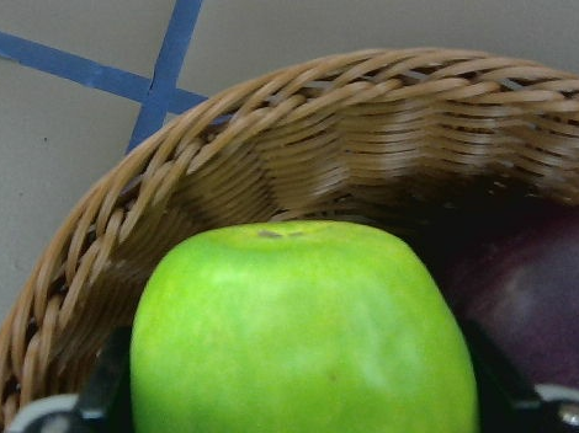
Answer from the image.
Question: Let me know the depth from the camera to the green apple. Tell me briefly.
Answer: Estimated at 13.8cm.

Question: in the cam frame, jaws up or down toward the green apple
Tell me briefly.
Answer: Needs to go up.

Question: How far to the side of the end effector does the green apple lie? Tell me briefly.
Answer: Something like 0.1cm right.

